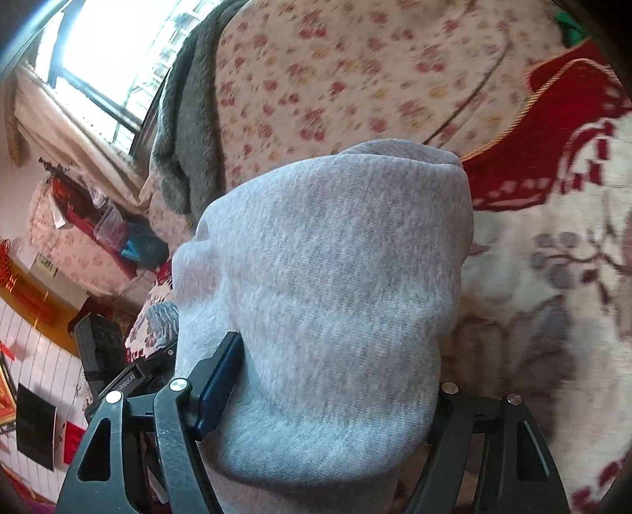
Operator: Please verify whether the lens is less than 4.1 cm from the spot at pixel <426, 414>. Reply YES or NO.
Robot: NO.
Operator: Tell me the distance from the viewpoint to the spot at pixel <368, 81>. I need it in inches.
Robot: Looks like 12.3 in.
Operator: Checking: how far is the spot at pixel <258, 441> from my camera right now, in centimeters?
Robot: Around 7.5 cm.
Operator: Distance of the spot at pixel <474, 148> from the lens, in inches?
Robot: Roughly 10.8 in.
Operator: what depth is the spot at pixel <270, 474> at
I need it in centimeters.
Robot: 6.6 cm.
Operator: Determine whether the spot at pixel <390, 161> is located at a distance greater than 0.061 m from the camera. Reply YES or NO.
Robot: YES.
